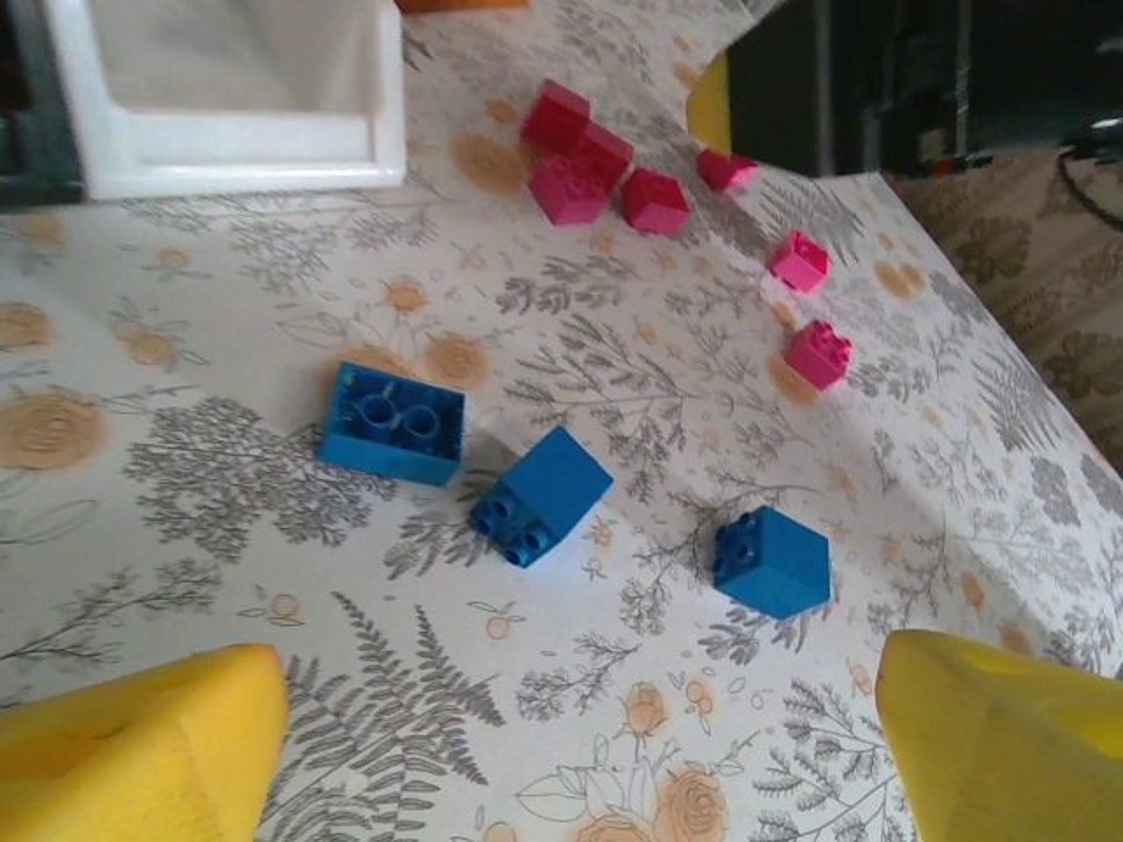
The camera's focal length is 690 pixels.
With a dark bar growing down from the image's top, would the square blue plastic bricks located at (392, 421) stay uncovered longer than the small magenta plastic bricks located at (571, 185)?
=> Yes
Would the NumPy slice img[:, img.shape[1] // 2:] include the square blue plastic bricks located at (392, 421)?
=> No
